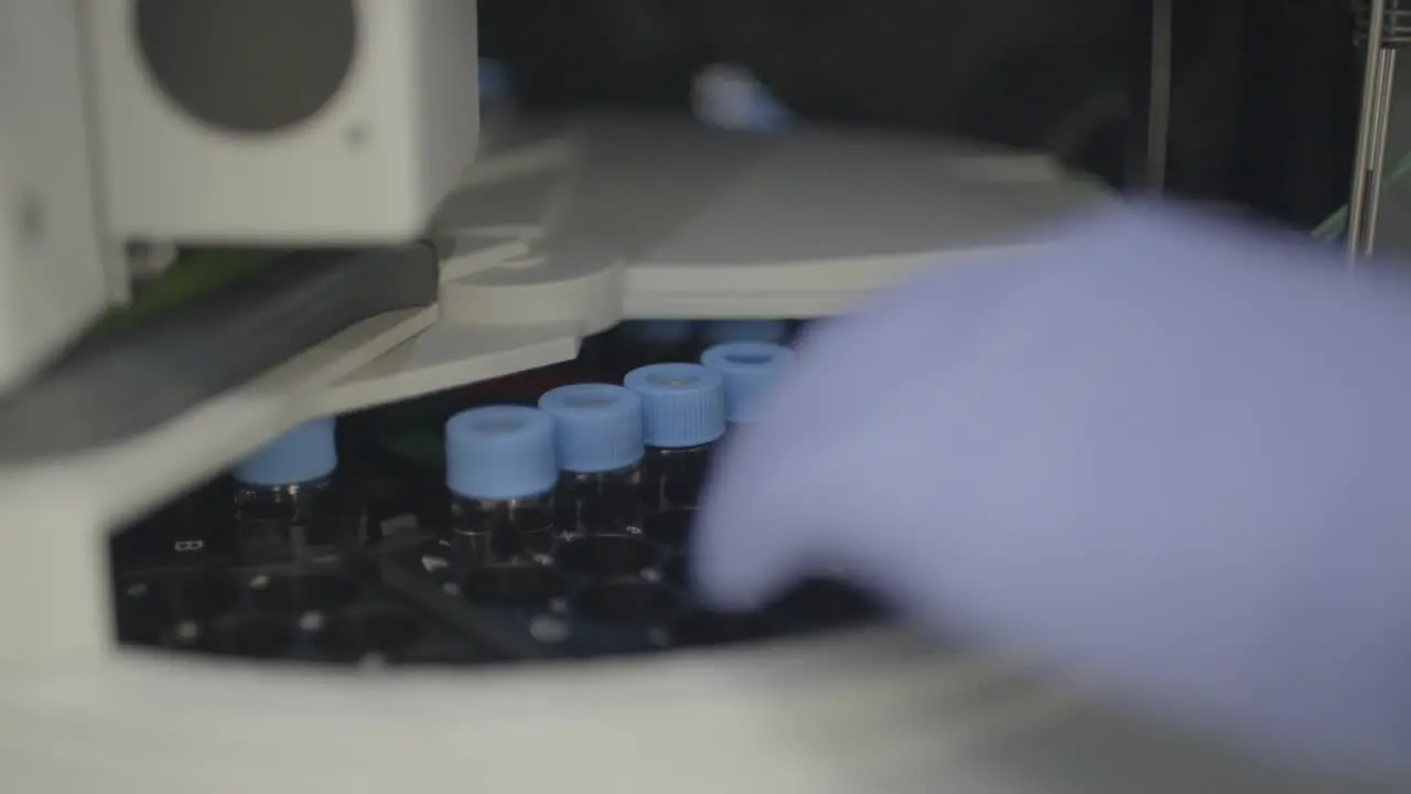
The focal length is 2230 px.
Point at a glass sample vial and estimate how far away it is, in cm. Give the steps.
Position in the image: (499, 485)
Endpoints: (498, 562), (502, 406)
Size in the image = √((502 − 498)² + (562 − 406)²) = 156 px
Actual size ≈ 1.7 cm
Distance from the camera = focal length × actual size / size in the image = 2230 × 1.7 / 156 = 24.3 cm
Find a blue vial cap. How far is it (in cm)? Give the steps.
Position in the image: (499, 452)
Endpoints: (447, 453), (552, 451)
Size in the image = √((552 − 447)² + (453 − 451)²) = 105 px
Actual size ≈ 1.1 cm
Distance from the camera = focal length × actual size / size in the image = 2230 × 1.1 / 105 = 23.4 cm
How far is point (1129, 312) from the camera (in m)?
0.199
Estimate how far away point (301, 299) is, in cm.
23.1
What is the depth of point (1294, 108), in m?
0.334
